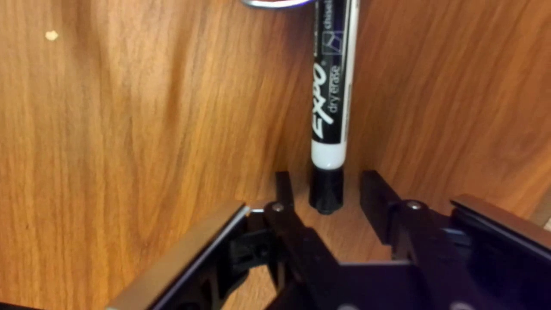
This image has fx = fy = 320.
Prompt: Where along the depth axis is the marker seen at 331,99, counting from the camera? Report lengths in inches. Answer in JSON.
Response: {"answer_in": 5.3}

Prompt: what is the distance from camera to pixel 258,178 minus the distance to pixel 177,60
Report lengths in inches. Answer in JSON.
Response: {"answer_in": 1.0}

Prompt: distance camera pixel 325,16
Report lengths in inches. Answer in JSON.
Response: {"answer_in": 4.8}

Prompt: Order pixel 290,248 and pixel 420,151 by distance to the camera: which is closest? Answer in JSON.
Response: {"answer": "pixel 290,248"}

Prompt: Is the separation between pixel 425,82 and the camera under 10in? Answer in JSON.
Response: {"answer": true}

Prompt: Estimate depth: pixel 305,272. Report lengths in inches. Answer in JSON.
Response: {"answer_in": 3.6}

